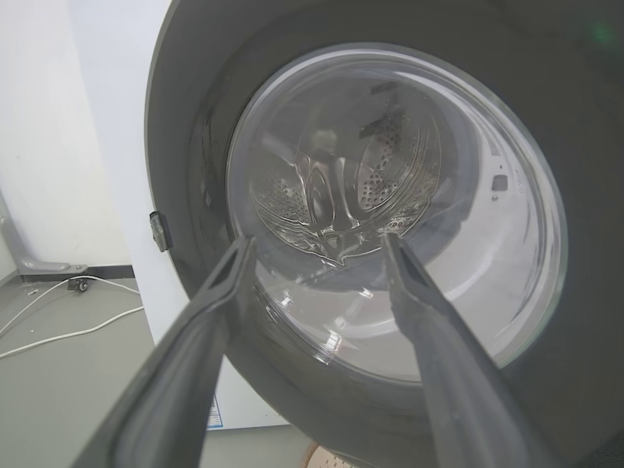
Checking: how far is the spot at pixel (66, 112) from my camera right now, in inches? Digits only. 34.6
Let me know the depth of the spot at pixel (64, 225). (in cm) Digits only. 103.4
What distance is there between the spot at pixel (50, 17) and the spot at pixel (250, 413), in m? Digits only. 1.039
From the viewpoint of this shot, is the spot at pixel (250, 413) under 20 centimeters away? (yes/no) no
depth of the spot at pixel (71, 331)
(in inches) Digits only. 35.5
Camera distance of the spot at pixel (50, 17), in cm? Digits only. 77.1
